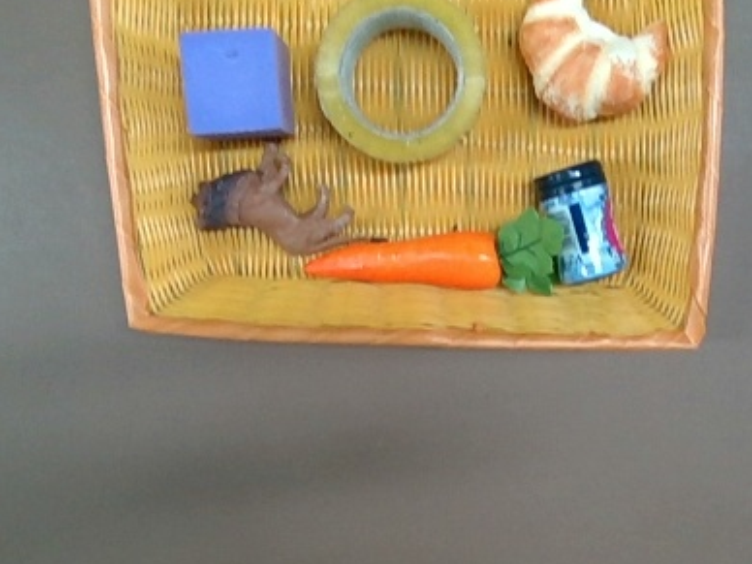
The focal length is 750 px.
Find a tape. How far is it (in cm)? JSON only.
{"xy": [392, 8], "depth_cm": 47.8}
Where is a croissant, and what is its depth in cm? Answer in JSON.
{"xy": [594, 72], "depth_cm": 48.6}
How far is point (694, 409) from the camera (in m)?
0.57
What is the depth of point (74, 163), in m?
0.54
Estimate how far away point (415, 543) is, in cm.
59.3
